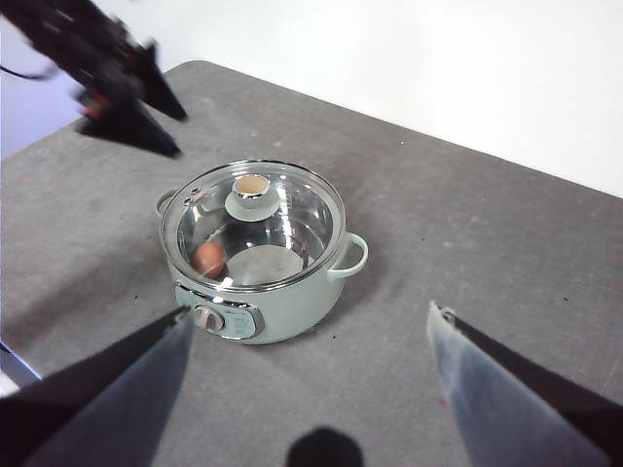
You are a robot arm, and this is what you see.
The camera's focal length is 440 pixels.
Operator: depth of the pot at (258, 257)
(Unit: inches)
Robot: I'd estimate 25.7 in.
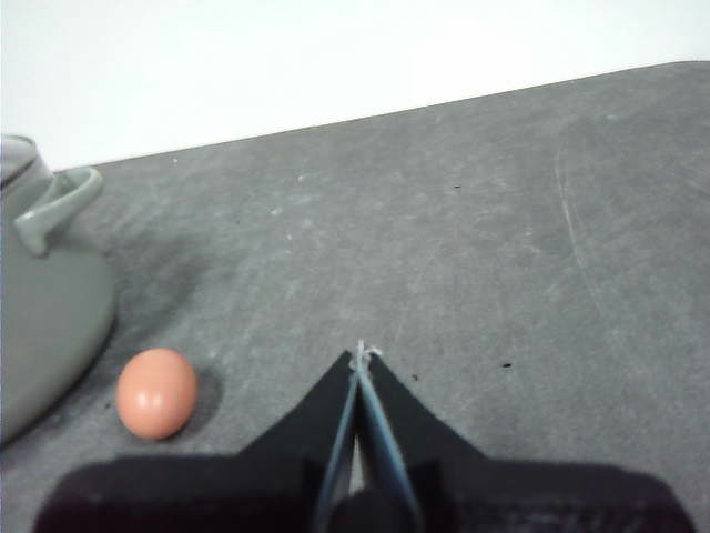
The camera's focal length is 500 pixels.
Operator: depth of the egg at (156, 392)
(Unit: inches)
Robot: I'd estimate 10.7 in.
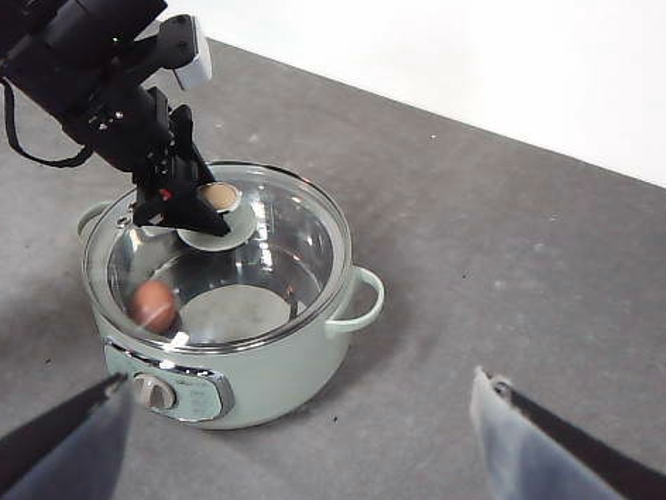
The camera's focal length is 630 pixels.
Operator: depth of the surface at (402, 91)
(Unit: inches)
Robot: I'd estimate 38.4 in.
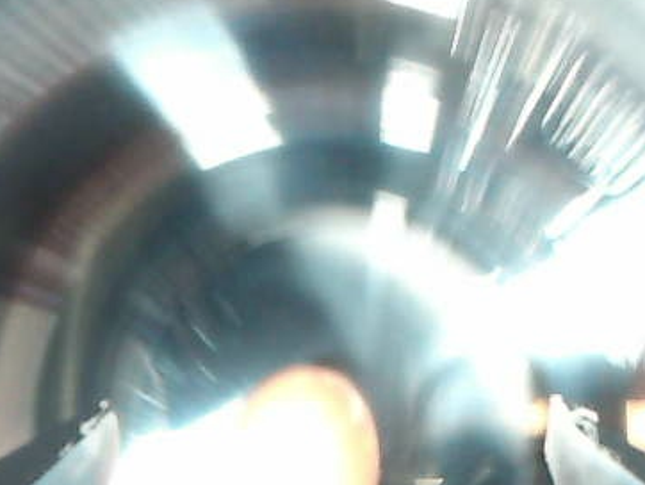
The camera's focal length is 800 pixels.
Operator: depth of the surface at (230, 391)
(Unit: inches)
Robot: I'd estimate 10.7 in.
